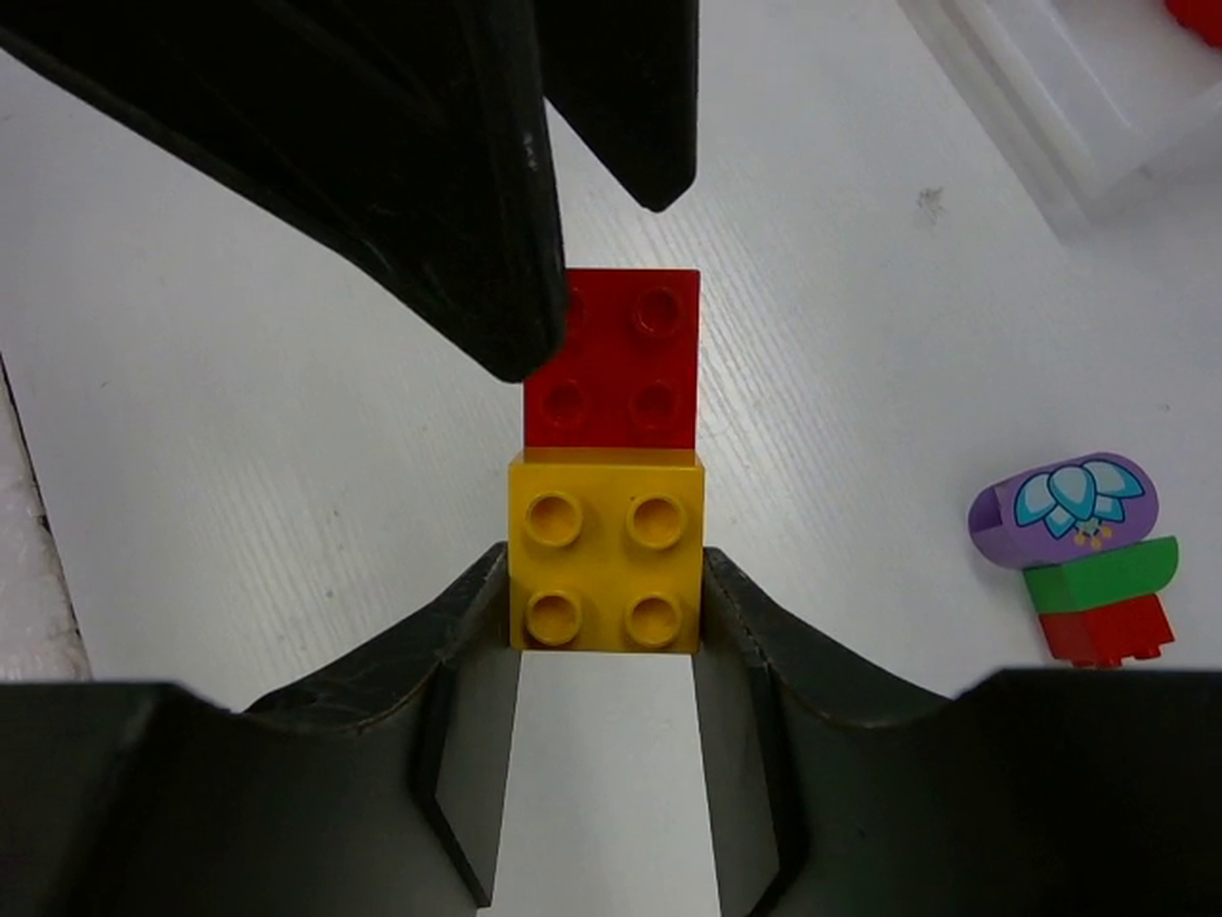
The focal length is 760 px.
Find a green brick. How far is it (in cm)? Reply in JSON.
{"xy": [1110, 577], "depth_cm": 28.6}
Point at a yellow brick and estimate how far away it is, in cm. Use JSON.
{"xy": [604, 520], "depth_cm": 11.9}
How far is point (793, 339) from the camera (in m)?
0.35
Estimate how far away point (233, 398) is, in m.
0.35
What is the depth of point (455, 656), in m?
0.09
